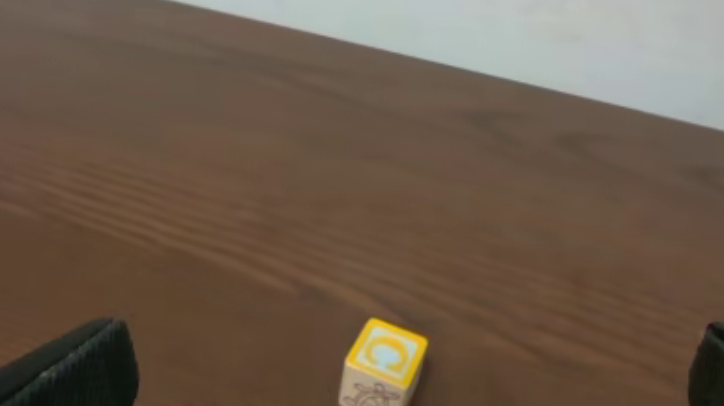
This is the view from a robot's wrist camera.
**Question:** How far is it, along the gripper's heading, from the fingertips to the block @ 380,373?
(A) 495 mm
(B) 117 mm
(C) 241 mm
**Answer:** (B) 117 mm

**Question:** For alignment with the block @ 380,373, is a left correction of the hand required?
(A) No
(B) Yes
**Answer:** (B) Yes

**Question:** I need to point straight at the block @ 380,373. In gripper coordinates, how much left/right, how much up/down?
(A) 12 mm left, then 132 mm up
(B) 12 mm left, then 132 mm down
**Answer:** (B) 12 mm left, then 132 mm down

